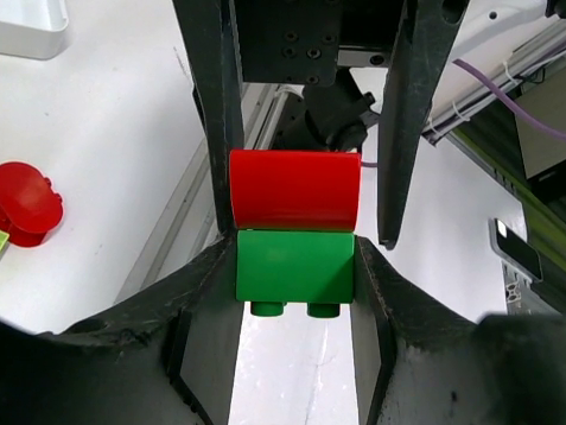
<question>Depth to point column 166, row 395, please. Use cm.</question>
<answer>About 7.3 centimeters</answer>
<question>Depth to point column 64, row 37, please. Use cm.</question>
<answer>About 46.1 centimeters</answer>
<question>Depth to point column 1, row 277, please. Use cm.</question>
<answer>About 36.6 centimeters</answer>
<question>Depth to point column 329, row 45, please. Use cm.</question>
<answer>About 17.6 centimeters</answer>
